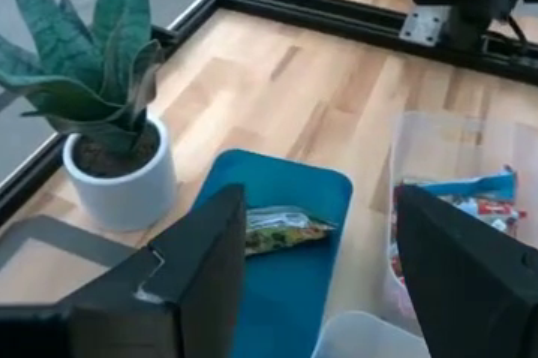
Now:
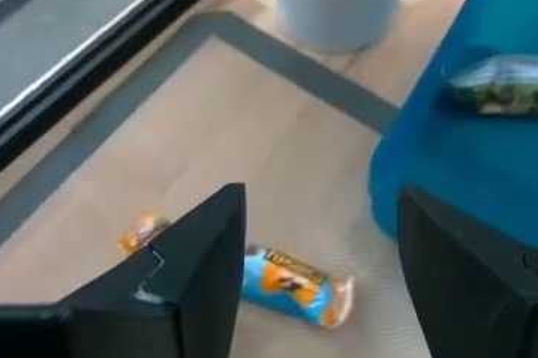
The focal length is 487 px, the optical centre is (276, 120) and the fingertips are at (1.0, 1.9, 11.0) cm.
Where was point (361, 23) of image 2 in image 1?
[145, 206]
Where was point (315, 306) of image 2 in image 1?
out of view
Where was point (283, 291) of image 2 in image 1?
out of view
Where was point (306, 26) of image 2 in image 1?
[104, 216]
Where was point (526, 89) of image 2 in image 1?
[266, 232]
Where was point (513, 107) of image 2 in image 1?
[262, 247]
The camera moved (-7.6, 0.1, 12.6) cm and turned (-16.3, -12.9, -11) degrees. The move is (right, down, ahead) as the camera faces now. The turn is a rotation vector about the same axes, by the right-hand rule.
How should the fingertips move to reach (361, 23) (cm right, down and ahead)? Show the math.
Same point in image 1: (145, 206)
Lens distortion: small
With the camera's turn undone = (145, 206) rotated by (16.3, 12.9, 11) degrees = (258, 51)
Disparity in x = 258 - 361 = -103 px
Pixels from centre = 258 - 276 = -18 px
Depth = (focal length * move right - pixels from centre * move ahead) / disparity = (487 * (-7.6) - (-18) * 12.6) / (-103) = (-3701.2 - (-226.8)) / (-103) = -3474.4 / (-103) = 33.7 cm
Right of the camera = (x - centre x) * depth / focal length = (361 - 276) * 33.7 / 487 = 5.9 cm
Down from the camera = (y - centre y) * depth / focal length = (23 - 120) * 33.7 / 487 = -6.7 cm
From the fingertips = (right, down, depth) - fingertips = (5.9, -6.7, 33.7) - (1.0, 1.9, 11.0) = (4.9, -8.6, 22.7) cm
Would the fingertips close on that exact spot? no
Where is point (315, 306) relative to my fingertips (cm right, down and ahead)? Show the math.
Same point in image 1: out of view, so can't triangulate
Depth ≈ 25.8 cm
Right of the camera = (x - centre x) * depth / focal length = (315 - 276) * 25.8 / 487 = 2.1 cm
Down from the camera = (y - centre y) * depth / focal length = (306 - 120) * 25.8 / 487 = 9.9 cm
From the fingertips = (right, down, depth) - fingertips = (2.1, 9.9, 25.8) - (1.0, 1.9, 11.0) = (1.1, 8.0, 14.8) cm
Would the fingertips close on that exact spot? no
